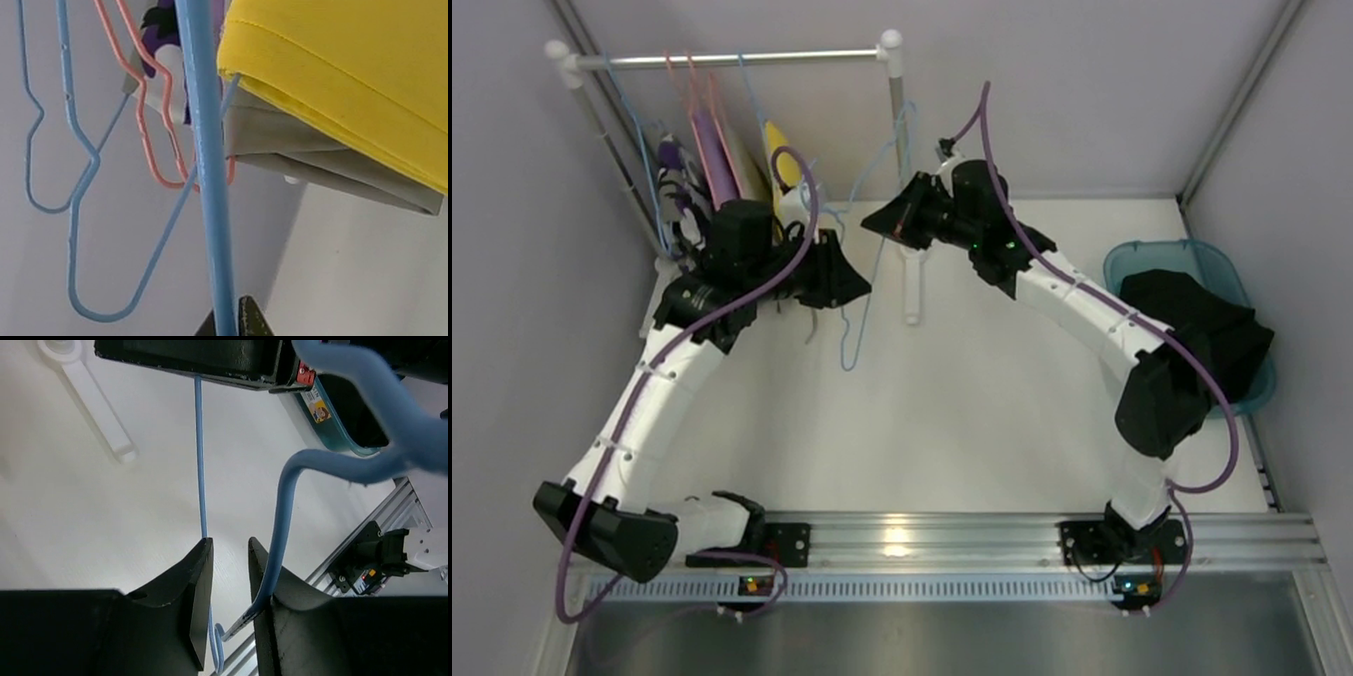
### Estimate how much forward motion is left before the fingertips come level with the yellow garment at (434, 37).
0.193 m

